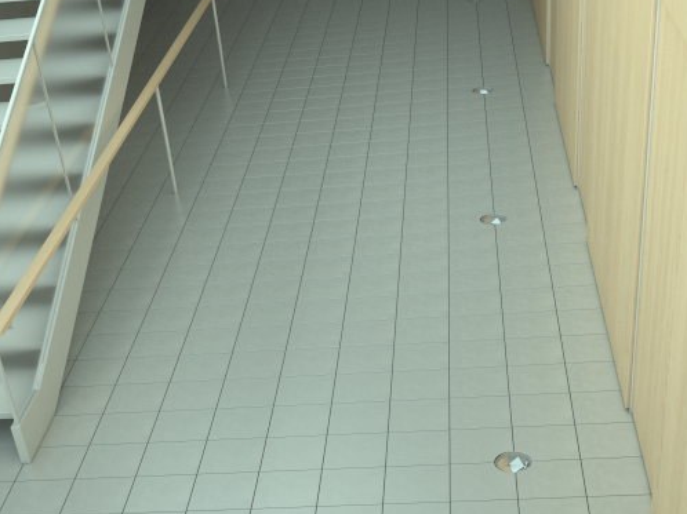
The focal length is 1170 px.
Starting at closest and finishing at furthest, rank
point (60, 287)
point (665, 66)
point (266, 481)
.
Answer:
1. point (665, 66)
2. point (266, 481)
3. point (60, 287)

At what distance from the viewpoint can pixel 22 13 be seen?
1152cm

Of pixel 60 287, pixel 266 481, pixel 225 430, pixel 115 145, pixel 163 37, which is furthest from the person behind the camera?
pixel 163 37

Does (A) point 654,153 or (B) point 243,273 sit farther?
(B) point 243,273

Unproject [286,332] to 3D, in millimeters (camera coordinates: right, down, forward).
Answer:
(-349, 459, 7282)

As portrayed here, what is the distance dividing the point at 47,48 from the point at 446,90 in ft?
15.9

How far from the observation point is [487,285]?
7.61 m

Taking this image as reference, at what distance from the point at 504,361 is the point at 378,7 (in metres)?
8.29

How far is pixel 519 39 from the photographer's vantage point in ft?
41.4

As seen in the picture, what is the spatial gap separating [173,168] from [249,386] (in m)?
3.24

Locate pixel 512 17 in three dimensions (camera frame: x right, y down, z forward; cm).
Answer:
(178, -241, 1339)

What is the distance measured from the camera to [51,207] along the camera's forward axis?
7045mm

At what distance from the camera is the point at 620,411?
6111 millimetres

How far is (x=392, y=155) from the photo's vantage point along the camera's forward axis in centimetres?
994

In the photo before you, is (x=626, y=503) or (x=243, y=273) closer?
(x=626, y=503)

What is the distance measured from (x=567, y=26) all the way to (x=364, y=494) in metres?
4.91

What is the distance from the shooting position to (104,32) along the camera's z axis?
850cm

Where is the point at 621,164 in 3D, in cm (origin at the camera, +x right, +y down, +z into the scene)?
(142, -45, 630)

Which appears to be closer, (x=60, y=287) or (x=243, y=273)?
(x=60, y=287)

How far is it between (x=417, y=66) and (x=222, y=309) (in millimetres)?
5110

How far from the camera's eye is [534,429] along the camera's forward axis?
6030 mm

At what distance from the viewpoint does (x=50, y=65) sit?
24.0 ft

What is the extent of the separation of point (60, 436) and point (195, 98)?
5.95 metres
